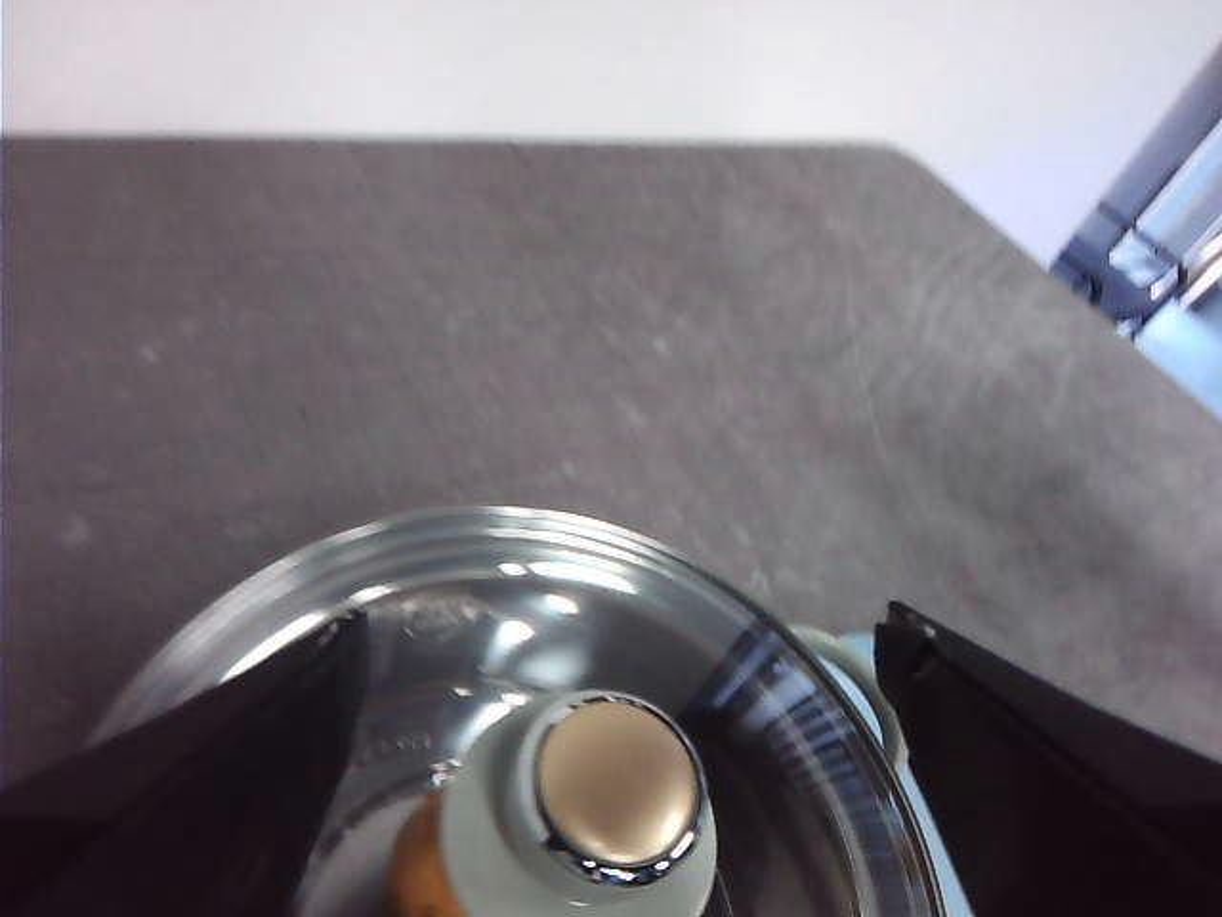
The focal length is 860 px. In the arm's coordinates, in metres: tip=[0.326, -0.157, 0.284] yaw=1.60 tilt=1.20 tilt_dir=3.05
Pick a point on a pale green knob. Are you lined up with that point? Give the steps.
Pale green knob: pixel (611, 791)
Going straight down, the gripper lands at: (493, 899)
Gap right in the picture ≈ 0.022 m
Gap up in the picture ≈ 0.017 m
Picture right, in the arm's axes = (cos(yaw), sin(yaw)) = (cos(1.60), sin(1.60)) = (-0.029, 1.000)
Picture up, in the arm's axes = (-sin(yaw), cos(yaw)) = (-1.000, -0.029)
Move = gap right × picture right + gap up × picture up = 0.022 × (-0.029, 1.000) + 0.017 × (-1.000, -0.029) = (-0.018, 0.022) m
New position = tip + move = (0.326, -0.157) + (-0.018, 0.022) = (0.308, -0.135) m
Distance to move = √((-0.018)² + 0.022²) = 0.028 m
Lined up (within 0.02 m)? 0.028 ≥ 0.02, so no
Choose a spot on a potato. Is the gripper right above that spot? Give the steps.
Potato: pixel (415, 866)
Going straight down, the gripper lands at: (493, 899)
Gap right in the picture ≈ -0.015 m
Gap up in the picture ≈ 0.038 m
Picture right, in the arm's axes = (cos(yaw), sin(yaw)) = (cos(1.60), sin(1.60)) = (-0.029, 1.000)
Picture up, in the arm's axes = (-sin(yaw), cos(yaw)) = (-1.000, -0.029)
Move = gap right × picture right + gap up × picture up = -0.015 × (-0.029, 1.000) + 0.038 × (-1.000, -0.029) = (-0.038, -0.016) m
New position = tip + move = (0.326, -0.157) + (-0.038, -0.016) = (0.288, -0.173) m
Distance to move = √((-0.038)² + (-0.016)²) = 0.041 m
Lined up (within 0.02 m)? 0.041 ≥ 0.02, so no
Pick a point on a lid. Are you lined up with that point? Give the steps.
Lid: pixel (518, 633)
Going straight down, the gripper lands at: (493, 899)
Gap right in the picture ≈ 0.008 m
Gap up in the picture ≈ 0.120 m
Picture right, in the arm's axes = (cos(yaw), sin(yaw)) = (cos(1.60), sin(1.60)) = (-0.029, 1.000)
Picture up, in the arm's axes = (-sin(yaw), cos(yaw)) = (-1.000, -0.029)
Move = gap right × picture right + gap up × picture up = 0.008 × (-0.029, 1.000) + 0.120 × (-1.000, -0.029) = (-0.120, 0.005) m
New position = tip + move = (0.326, -0.157) + (-0.120, 0.005) = (0.206, -0.152) m
Distance to move = √((-0.120)² + 0.005²) = 0.120 m
Lined up (within 0.02 m)? 0.120 ≥ 0.02, so no
